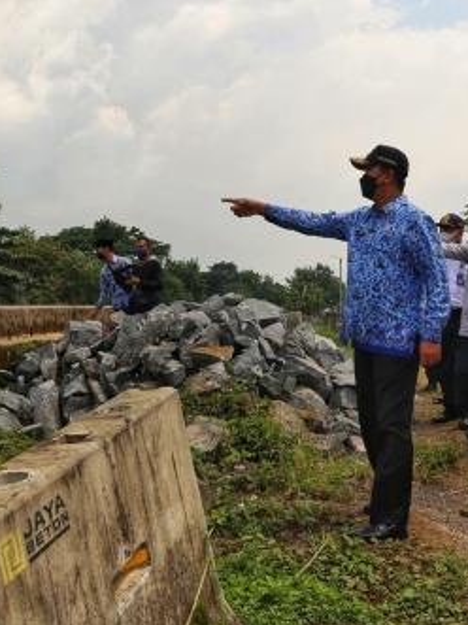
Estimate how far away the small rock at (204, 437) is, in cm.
605.9
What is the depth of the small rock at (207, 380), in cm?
724.2
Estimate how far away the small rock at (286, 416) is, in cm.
687.5
